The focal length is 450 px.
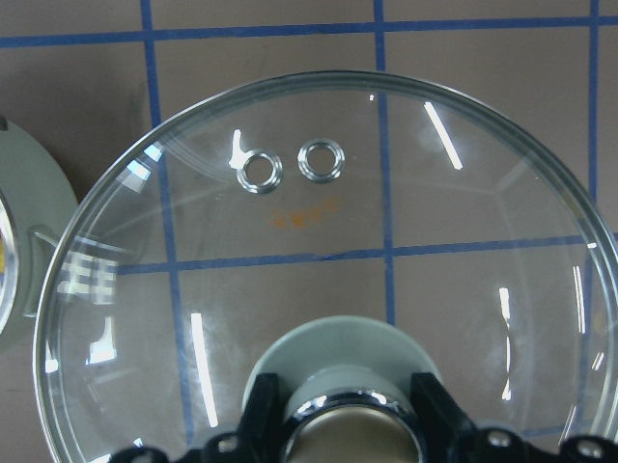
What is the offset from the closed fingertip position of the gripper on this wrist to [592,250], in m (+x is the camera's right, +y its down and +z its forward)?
(0.091, -0.052, 0.003)

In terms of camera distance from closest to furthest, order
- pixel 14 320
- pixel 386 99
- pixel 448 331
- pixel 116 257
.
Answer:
pixel 386 99 < pixel 116 257 < pixel 14 320 < pixel 448 331

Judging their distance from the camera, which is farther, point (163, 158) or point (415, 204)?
point (415, 204)

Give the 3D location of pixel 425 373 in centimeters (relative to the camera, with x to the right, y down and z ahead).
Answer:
(3.7, 4.9, 15.1)

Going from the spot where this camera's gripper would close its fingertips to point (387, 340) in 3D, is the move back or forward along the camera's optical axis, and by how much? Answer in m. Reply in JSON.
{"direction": "back", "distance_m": 0.021}

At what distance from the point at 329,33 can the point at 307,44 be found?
2.6 cm

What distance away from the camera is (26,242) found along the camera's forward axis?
0.349 m

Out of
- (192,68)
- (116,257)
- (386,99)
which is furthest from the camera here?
(192,68)

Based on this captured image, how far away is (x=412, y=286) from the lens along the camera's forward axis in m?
0.480

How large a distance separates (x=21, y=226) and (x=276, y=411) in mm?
307

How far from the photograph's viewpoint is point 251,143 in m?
0.187

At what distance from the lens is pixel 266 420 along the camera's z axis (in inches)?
4.85

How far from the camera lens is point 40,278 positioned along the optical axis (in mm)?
365

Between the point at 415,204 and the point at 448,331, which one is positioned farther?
the point at 448,331

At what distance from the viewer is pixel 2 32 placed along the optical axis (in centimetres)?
43.8

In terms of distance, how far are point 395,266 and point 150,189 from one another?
32.8cm

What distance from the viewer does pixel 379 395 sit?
0.124m

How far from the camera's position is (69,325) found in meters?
0.175

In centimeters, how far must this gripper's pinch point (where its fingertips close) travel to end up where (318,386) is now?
3.3

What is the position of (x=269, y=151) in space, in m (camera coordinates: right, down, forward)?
(-0.020, -0.034, 0.196)

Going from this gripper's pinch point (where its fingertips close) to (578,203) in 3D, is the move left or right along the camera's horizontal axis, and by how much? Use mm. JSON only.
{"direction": "right", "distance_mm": 85}

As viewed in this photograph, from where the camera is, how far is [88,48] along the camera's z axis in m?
0.446

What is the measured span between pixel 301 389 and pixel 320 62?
1.296ft

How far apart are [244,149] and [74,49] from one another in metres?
0.364

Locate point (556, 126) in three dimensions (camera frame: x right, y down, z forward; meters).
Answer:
(0.265, -0.112, 0.488)

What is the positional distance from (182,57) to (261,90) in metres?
0.334

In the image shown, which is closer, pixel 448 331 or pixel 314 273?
pixel 314 273
